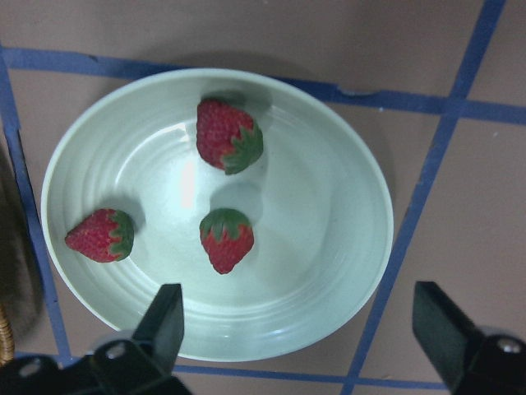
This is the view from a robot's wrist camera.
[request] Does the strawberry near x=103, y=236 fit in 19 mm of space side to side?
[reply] No
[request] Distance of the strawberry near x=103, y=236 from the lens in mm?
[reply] 212 mm
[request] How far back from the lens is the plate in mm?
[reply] 224 mm
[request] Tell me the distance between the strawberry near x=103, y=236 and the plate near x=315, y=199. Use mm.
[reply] 121 mm
